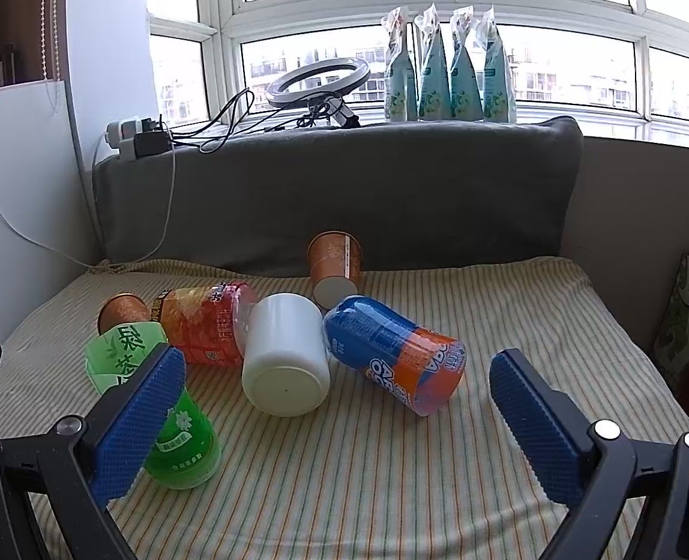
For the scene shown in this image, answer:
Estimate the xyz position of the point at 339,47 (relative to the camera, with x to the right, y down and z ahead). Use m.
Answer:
(-0.011, -0.803, 1.100)

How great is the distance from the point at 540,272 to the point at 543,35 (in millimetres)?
1072

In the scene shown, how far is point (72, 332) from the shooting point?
0.415 meters

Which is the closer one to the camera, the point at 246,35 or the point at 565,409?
the point at 565,409

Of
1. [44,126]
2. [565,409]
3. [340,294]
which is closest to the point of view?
[565,409]

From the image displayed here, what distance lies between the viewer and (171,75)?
943 mm

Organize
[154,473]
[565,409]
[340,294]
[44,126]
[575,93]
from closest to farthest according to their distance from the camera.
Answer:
[565,409] → [154,473] → [340,294] → [44,126] → [575,93]

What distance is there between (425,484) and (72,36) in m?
0.889

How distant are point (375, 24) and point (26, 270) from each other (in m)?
1.214

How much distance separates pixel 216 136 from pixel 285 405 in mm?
463

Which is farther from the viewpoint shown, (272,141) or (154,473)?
(272,141)

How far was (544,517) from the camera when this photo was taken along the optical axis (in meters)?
0.176

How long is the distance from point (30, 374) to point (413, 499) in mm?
445

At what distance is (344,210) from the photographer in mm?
524

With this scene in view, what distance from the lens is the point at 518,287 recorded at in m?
0.418

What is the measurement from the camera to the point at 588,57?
94.3 cm

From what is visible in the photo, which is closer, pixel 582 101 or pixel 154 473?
pixel 154 473

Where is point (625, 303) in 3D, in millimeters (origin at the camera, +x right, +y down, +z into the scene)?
(515, 57, 534)

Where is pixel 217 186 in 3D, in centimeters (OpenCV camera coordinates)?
(-19.4, -14.1, 53.0)

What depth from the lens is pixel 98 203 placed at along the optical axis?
582 mm

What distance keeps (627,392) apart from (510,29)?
48.81 inches

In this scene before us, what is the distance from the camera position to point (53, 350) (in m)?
0.372

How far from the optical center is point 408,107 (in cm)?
60.4
